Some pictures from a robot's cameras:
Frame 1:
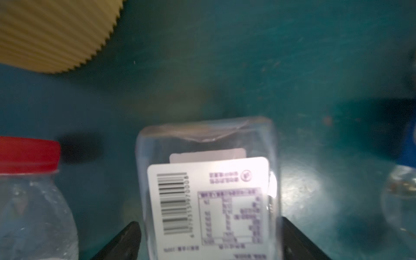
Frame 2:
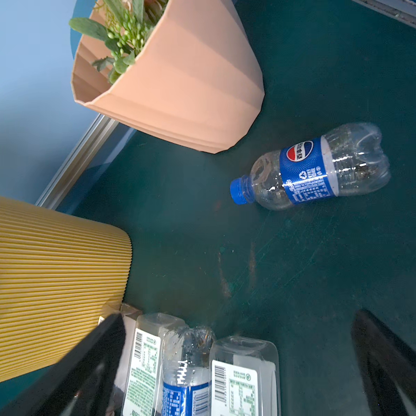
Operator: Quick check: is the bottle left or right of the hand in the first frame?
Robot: left
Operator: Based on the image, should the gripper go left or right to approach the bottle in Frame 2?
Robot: right
